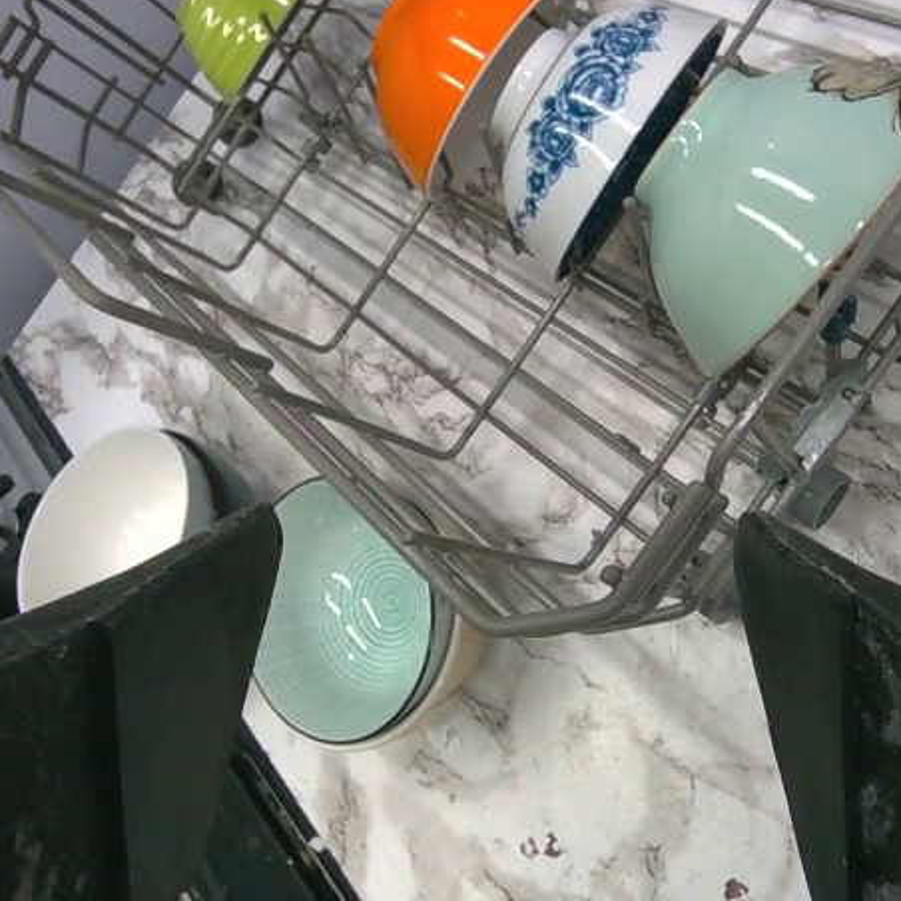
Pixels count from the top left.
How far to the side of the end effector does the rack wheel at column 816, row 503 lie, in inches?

4.6 in to the right or so.

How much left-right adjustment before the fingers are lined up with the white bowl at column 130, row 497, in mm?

Maybe 217 mm to the left.

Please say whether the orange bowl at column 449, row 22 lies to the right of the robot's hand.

no

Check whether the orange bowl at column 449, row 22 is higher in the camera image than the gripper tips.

Yes.

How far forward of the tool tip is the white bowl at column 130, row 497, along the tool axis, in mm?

About 170 mm, forward only.

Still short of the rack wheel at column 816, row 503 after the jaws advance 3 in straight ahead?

yes

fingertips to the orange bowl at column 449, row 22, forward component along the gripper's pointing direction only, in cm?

About 24.8 cm, forward only.

